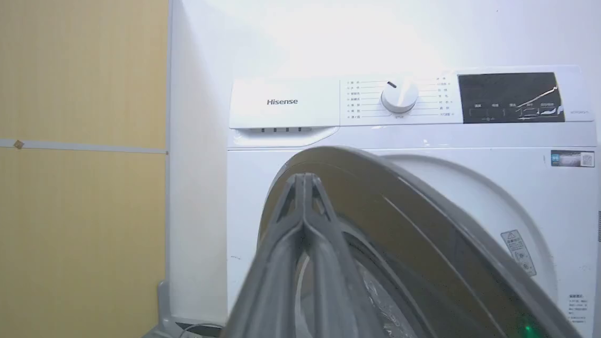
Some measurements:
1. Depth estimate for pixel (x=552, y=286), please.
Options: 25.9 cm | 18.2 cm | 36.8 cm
36.8 cm
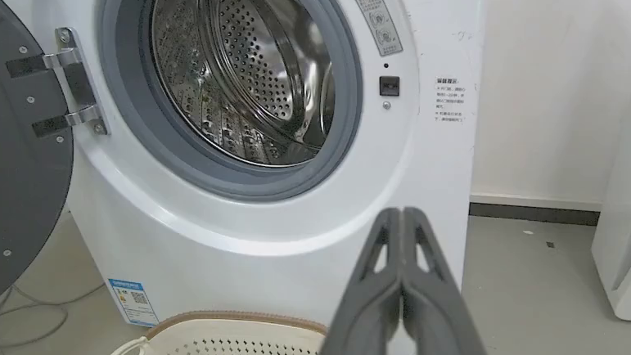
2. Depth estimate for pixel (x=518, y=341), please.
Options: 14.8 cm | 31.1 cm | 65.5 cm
65.5 cm
